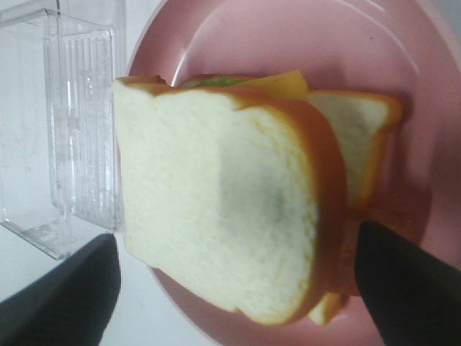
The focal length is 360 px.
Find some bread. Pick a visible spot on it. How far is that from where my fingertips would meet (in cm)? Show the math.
Where the fingertips would meet: pixel (231, 253), depth ~ 12.0 cm
Bread: pixel (234, 174), depth ~ 14.9 cm
Forward = object depth - fingertip depth = 14.9 - 12.0 = 2.9 cm
Right of the fingertips ~ 0.1 cm
Down from the fingertips ~ -2.5 cm
Total distance = sqrt(forward**2 + right**2 + down**2) = sqrt(2.9**2 + 0.1**2 + (-2.5)**2) = 3.8 cm
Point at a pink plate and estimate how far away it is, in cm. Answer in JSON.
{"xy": [391, 47], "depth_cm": 14.9}
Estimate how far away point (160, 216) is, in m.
0.19
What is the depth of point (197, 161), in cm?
16.2
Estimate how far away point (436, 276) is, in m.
0.08
